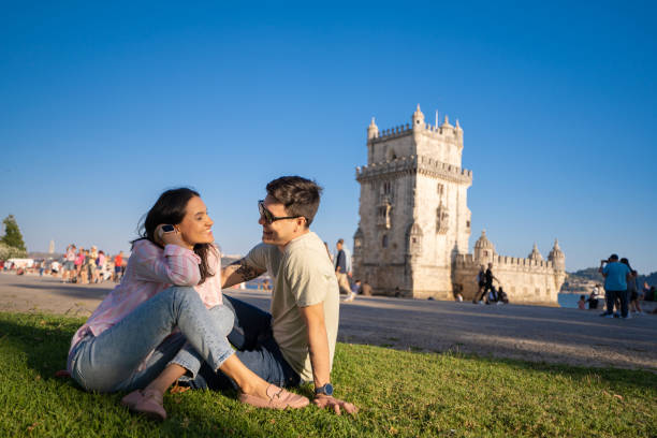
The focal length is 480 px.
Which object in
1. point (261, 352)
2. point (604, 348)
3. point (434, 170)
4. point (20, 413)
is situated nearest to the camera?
point (20, 413)

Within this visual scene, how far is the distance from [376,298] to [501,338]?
15.2 metres

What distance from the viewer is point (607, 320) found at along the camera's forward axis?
1367 cm

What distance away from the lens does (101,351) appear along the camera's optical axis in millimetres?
2889

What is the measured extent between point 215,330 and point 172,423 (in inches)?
22.3

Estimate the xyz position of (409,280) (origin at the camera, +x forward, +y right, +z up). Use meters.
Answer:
(36.59, 6.22, -4.73)

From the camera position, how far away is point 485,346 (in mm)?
7227

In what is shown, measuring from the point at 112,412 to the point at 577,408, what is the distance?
335 centimetres

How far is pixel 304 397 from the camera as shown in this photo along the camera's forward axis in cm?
321

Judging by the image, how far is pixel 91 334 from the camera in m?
3.04

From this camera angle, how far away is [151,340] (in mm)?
2871

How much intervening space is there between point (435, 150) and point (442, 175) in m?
2.38

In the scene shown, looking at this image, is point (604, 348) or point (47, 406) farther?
point (604, 348)

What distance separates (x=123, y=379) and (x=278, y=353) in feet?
3.52

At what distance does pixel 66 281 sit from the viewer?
22438mm

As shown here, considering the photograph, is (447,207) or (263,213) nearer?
(263,213)

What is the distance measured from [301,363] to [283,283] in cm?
64

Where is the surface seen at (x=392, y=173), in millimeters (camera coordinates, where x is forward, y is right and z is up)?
(39312, 5262, 3759)

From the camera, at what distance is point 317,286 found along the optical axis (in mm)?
3178

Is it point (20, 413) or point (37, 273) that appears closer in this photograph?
point (20, 413)

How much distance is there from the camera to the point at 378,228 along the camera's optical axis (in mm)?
39750

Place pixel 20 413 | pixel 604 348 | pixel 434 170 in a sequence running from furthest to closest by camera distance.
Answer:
pixel 434 170, pixel 604 348, pixel 20 413

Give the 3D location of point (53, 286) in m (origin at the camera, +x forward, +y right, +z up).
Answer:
(17.69, -10.21, -2.49)
